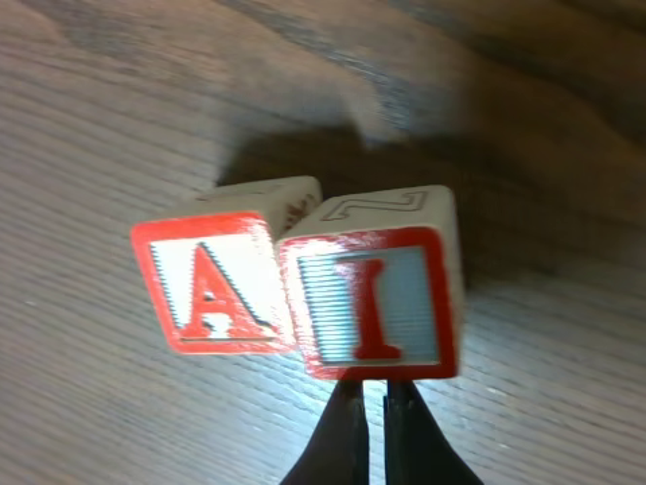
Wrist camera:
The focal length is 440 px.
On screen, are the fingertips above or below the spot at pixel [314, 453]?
The fingertips appear above the spot at pixel [314, 453] in the photo.

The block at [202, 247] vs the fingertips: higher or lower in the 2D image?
In the 2D image, the block at [202, 247] appears higher than the fingertips.

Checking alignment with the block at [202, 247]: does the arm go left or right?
Easy: left.

